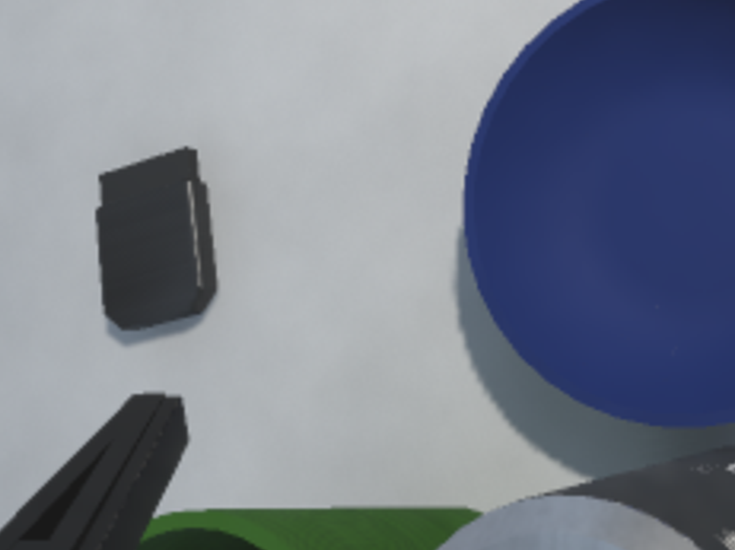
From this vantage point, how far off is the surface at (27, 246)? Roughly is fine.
37 cm
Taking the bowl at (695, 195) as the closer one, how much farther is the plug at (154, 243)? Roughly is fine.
8 cm
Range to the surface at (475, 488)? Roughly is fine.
28 cm
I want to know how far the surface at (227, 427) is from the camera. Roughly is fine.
32 cm
